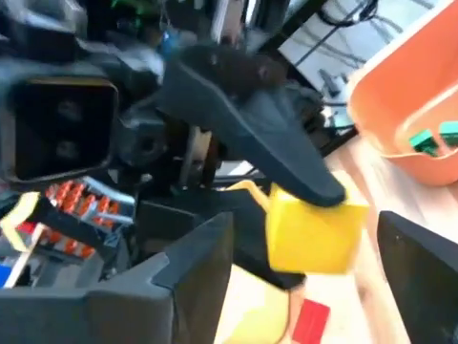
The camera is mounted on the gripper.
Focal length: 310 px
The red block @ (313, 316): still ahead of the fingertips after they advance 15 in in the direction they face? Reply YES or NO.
NO
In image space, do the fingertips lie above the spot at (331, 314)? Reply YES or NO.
YES
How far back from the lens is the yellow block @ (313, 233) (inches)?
4.3 in
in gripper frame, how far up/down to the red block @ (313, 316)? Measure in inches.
Down: 11.4 in
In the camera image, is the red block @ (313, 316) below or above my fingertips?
Below
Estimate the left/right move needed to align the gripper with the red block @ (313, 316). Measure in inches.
Right: 1.8 in
